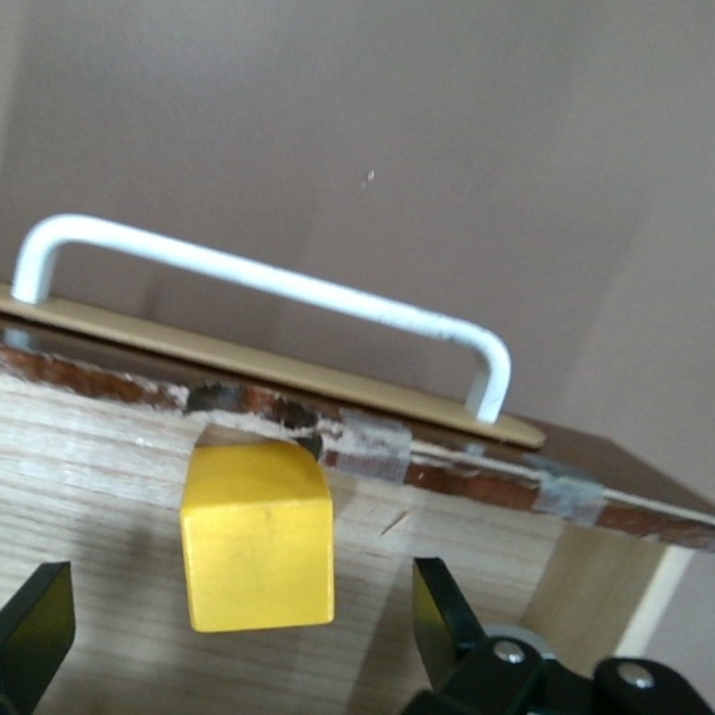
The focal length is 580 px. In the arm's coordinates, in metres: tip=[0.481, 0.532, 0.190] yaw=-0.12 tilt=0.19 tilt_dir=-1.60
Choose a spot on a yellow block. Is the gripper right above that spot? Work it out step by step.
Yellow block: pixel (256, 499)
Going straight down, the gripper lands at: (246, 528)
Offset right in the image ≈ 0.003 m
Offset up in the image ≈ 0.008 m
Image right, in the arm's axes = (cos(yaw), sin(yaw)) = (cos(-0.12), sin(-0.12)) = (0.993, -0.120)
Image up, in the arm's axes = (-sin(yaw), cos(yaw)) = (0.120, 0.993)
Move = offset right × image right + offset up × image up = 0.003 × (0.993, -0.120) + 0.008 × (0.120, 0.993) = (0.004, 0.008) m
New position = tip + move = (0.481, 0.532) + (0.004, 0.008) = (0.485, 0.540) m
Length of the move = √(0.004² + 0.008²) = 0.009 m
Lined up (within 0.02 m)? 0.009 < 0.02, so yes
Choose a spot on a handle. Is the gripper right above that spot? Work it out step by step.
Handle: pixel (61, 230)
Going straight down, the gripper lands at: (246, 528)
Offset right in the image ≈ -0.054 m
Offset up in the image ≈ 0.092 m
Image right, in the arm's axes = (cos(yaw), sin(yaw)) = (cos(-0.12), sin(-0.12)) = (0.993, -0.120)
Image up, in the arm's axes = (-sin(yaw), cos(yaw)) = (0.120, 0.993)
Move = offset right × image right + offset up × image up = -0.054 × (0.993, -0.120) + 0.092 × (0.120, 0.993) = (-0.043, 0.098) m
New position = tip + move = (0.481, 0.532) + (-0.043, 0.098) = (0.438, 0.630) m
Length of the move = √((-0.043)² + 0.098²) = 0.107 m
Lined up (within 0.02 m)? 0.107 ≥ 0.02, so no
